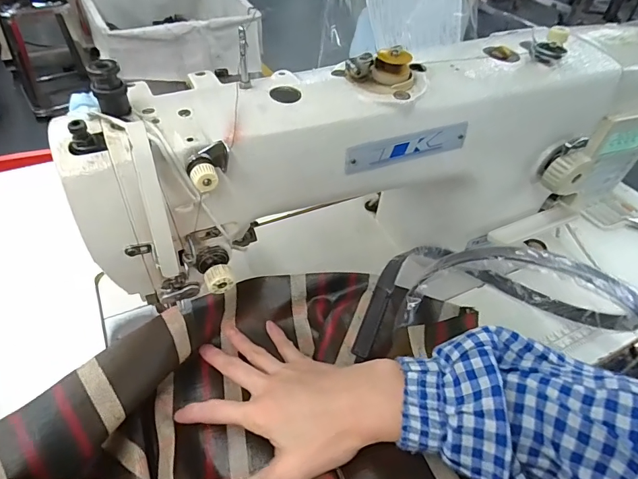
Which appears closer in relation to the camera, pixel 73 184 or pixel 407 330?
pixel 73 184

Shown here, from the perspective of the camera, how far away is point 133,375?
0.302 m

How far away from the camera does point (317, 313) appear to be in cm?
39.7

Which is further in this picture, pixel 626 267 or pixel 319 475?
pixel 626 267

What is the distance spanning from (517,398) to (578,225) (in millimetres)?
396

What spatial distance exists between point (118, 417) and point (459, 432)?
22.7 centimetres

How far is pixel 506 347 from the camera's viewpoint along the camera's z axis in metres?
0.286

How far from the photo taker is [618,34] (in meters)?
0.422

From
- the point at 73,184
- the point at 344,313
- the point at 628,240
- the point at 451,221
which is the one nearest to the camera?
the point at 73,184

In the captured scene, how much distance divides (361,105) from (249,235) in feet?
0.561

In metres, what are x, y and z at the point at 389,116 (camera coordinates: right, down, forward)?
(0.047, -0.084, 0.285)

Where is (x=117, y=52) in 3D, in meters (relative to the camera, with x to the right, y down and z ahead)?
(-0.856, -0.789, 1.661)

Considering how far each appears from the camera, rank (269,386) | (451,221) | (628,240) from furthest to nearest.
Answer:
(628,240), (451,221), (269,386)

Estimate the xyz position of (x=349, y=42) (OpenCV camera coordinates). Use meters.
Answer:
(0.045, -0.303, 0.631)

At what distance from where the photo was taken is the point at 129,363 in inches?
11.89

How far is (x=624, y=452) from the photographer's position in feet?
0.735

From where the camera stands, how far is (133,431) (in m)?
0.306

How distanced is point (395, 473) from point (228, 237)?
7.68 inches

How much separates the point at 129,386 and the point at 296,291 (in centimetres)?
16.6

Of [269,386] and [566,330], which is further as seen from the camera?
[566,330]

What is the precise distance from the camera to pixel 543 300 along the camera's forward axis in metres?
0.444

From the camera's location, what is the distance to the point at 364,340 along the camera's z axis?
14.36 inches

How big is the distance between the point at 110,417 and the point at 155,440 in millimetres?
47
